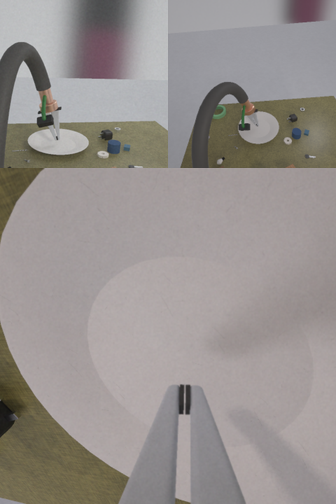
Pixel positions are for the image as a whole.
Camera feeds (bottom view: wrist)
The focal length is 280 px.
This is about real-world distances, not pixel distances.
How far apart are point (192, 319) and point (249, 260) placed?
0.042 meters

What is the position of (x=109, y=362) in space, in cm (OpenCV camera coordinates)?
(-3.7, 1.8, 18.6)

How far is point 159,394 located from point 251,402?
0.059 m

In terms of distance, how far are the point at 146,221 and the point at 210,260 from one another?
3.3cm

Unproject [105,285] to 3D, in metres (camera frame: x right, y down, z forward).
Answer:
(-0.033, -0.027, 0.154)

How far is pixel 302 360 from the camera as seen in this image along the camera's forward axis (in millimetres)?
137

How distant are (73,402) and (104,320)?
0.076 meters

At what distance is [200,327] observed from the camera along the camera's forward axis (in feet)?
0.484

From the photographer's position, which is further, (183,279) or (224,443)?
(224,443)

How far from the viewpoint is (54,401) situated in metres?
0.208

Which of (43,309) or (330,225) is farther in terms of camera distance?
(43,309)

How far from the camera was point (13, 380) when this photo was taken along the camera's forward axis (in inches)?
9.64

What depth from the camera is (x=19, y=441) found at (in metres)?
0.305

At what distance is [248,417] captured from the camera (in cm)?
16.9

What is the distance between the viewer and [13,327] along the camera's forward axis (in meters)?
0.178

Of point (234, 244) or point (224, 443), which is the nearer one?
point (234, 244)

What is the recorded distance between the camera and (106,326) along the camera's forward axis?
6.68 inches
